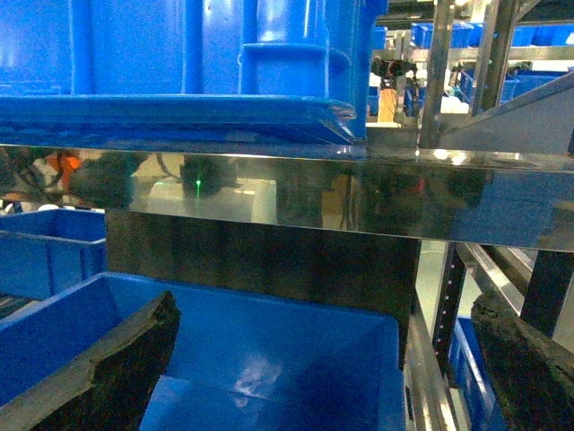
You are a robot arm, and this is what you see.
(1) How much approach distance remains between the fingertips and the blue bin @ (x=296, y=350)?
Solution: 27 cm
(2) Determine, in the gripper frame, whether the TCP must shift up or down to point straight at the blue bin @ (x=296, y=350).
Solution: down
